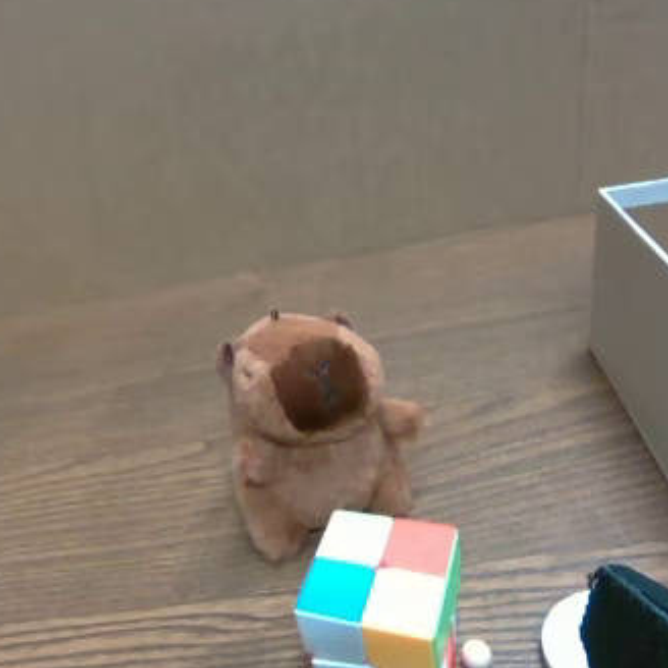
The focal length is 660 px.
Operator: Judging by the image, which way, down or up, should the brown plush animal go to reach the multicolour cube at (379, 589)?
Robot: down
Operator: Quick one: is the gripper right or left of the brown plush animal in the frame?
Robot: left
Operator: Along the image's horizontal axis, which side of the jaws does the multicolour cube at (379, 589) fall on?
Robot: right
